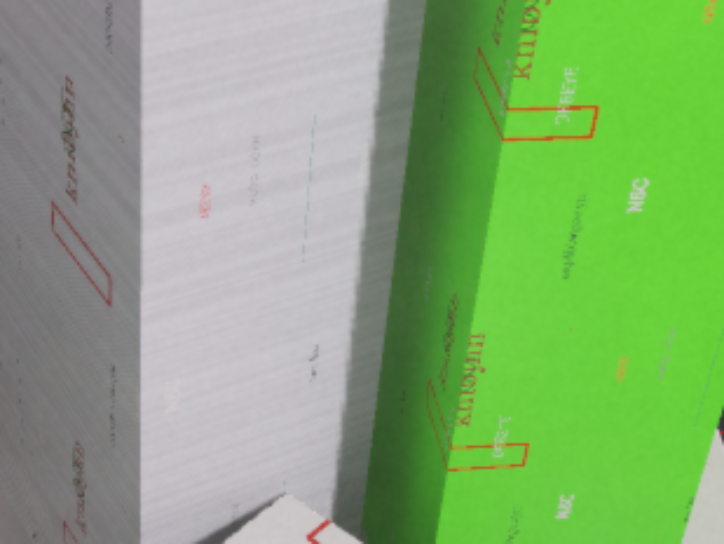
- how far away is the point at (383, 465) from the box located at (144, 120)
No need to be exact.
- 16 cm
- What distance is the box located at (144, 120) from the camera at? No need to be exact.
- 29 cm
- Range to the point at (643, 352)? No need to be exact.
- 35 cm
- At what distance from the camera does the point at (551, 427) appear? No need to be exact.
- 35 cm
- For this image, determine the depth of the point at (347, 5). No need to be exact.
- 30 cm
